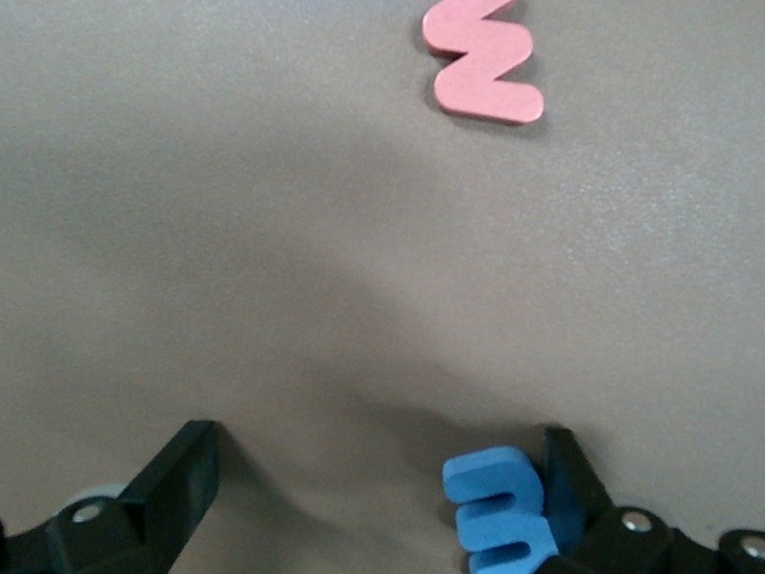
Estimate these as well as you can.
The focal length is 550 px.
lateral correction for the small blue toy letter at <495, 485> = right
